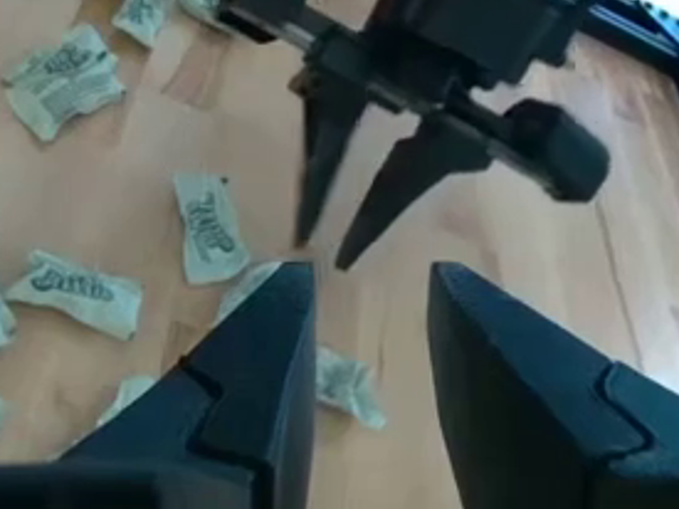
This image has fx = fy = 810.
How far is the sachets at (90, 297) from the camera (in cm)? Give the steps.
Physical size ≈ 4.6 cm
Edges: (25, 274), (139, 314)
Apparent size = √((139 - 25)² + (314 - 274)²) = 121 px
Distance from the camera = focal length · physical size / apparent size = 810 · 4.6 / 121 = 30.8 cm
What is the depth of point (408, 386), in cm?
36.9
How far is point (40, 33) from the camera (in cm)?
40.5
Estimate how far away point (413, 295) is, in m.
0.408
